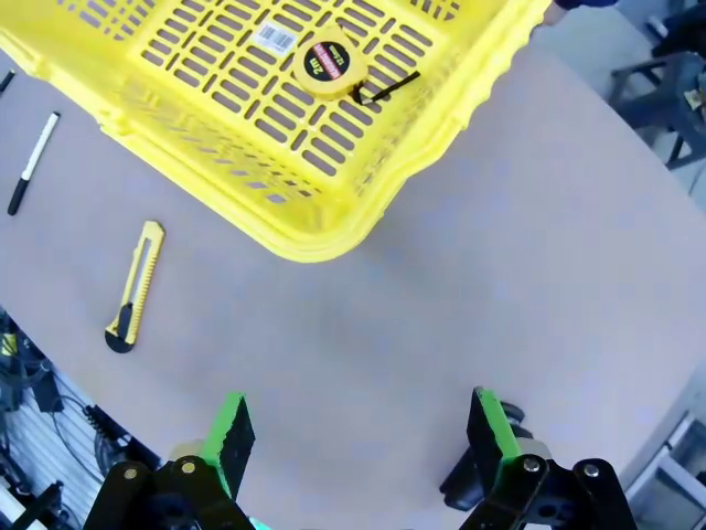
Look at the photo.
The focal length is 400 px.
Tell me if the yellow-and-black tape measure at (325, 62) is farther away than the knife at (135, 286).
Answer: No.
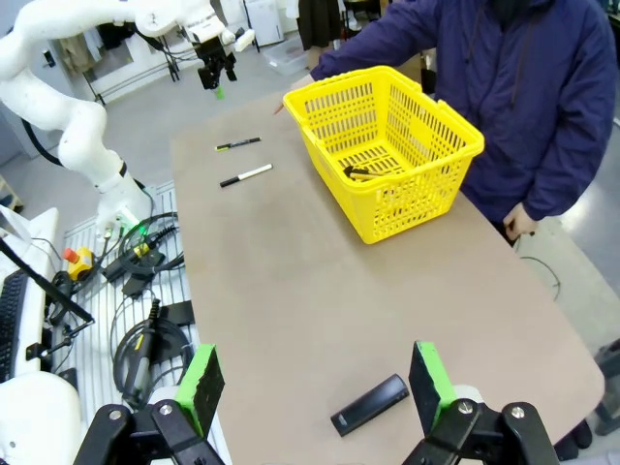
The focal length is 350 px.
Tell me if the black stapler at (369, 405) is farther away than the white-and-black pen at (246, 175).
Answer: No.
